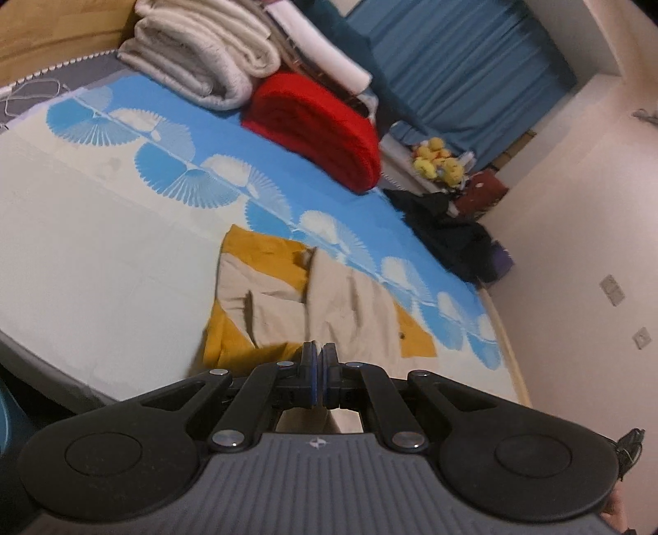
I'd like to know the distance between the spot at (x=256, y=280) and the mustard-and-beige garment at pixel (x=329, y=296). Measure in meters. 0.144
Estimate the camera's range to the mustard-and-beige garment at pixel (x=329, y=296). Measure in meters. 0.587
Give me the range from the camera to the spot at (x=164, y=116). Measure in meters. 0.748
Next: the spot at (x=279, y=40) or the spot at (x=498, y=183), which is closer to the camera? spot at (x=279, y=40)
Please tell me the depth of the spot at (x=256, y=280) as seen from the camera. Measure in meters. 0.556
